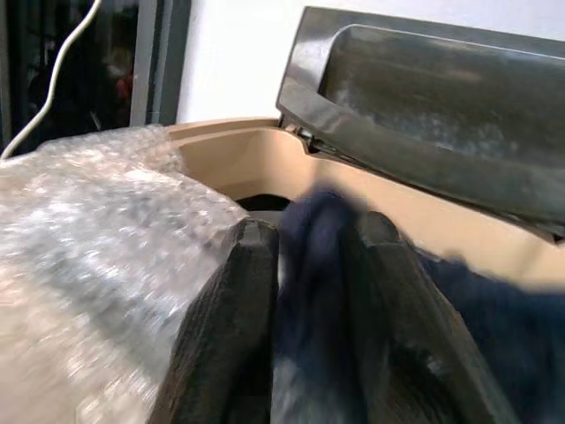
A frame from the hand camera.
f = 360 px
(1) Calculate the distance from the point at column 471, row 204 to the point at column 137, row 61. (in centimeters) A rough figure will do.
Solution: About 68 centimeters apart.
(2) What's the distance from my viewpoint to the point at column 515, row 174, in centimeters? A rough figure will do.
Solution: Maybe 39 centimeters.
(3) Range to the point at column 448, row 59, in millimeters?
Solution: About 408 millimeters from the camera.
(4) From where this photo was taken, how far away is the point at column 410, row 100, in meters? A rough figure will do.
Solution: Approximately 0.43 meters.
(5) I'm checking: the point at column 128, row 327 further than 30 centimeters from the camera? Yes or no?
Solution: no
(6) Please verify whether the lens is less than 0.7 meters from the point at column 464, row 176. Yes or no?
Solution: yes
